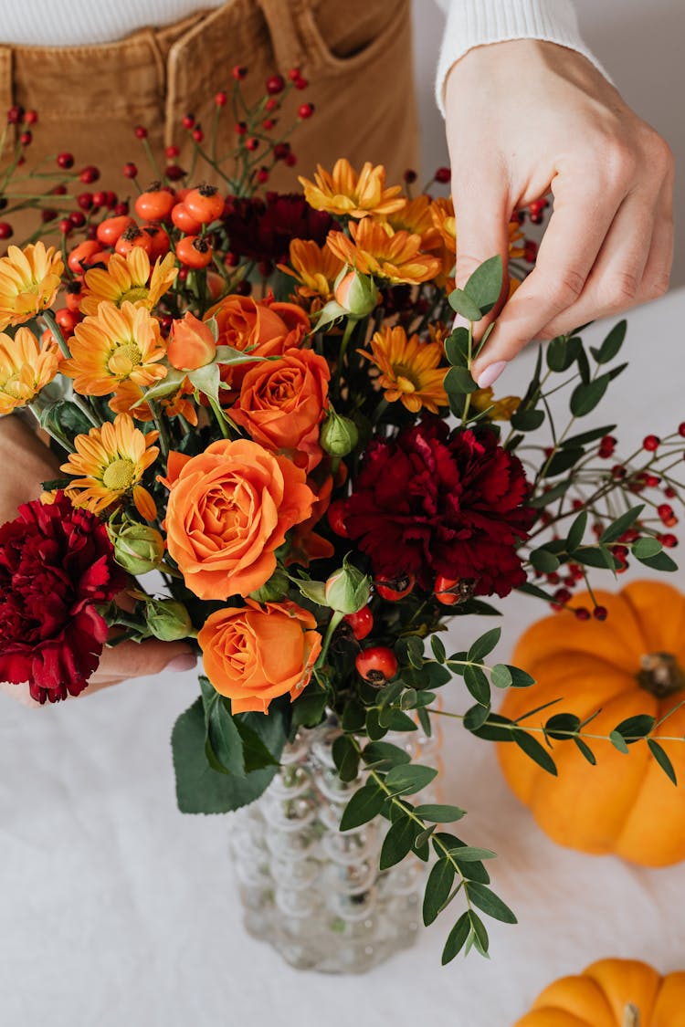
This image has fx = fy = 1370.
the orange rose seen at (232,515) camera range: 49.5 cm
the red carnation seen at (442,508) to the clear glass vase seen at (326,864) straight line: 30.9 cm
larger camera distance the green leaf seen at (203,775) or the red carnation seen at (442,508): The green leaf
